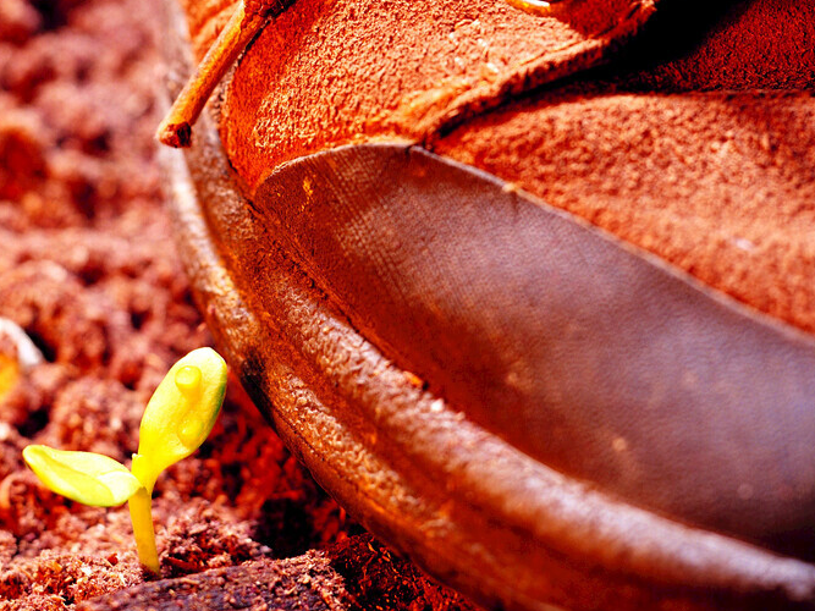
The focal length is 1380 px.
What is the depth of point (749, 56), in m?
0.14
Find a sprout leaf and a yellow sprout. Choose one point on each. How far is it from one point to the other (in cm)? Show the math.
Sprout leaf: pixel (180, 413), depth ~ 14.2 cm
Yellow sprout: pixel (157, 452), depth ~ 14.1 cm
Offset in the image plane ~ 0.4 cm
Depth offset = 14.2 - 14.1 = 0.1 cm
Straight-line distance = sqrt(offset in the image plane**2 + depth offset**2) = sqrt(0.4**2 + 0.1**2) = 0.4 cm
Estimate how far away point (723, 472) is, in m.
0.12
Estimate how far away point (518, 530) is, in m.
0.12
